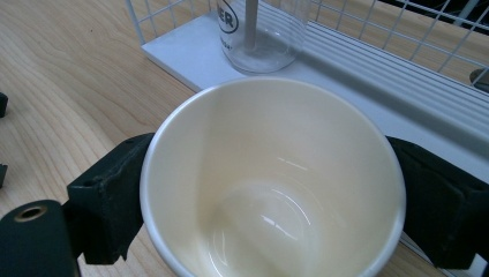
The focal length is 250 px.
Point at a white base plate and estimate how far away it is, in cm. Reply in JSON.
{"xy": [369, 75], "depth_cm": 21.4}
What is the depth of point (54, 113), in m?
0.22
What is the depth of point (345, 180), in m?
0.10
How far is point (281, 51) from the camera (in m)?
0.20
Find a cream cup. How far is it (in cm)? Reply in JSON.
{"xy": [271, 179], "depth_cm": 13.1}
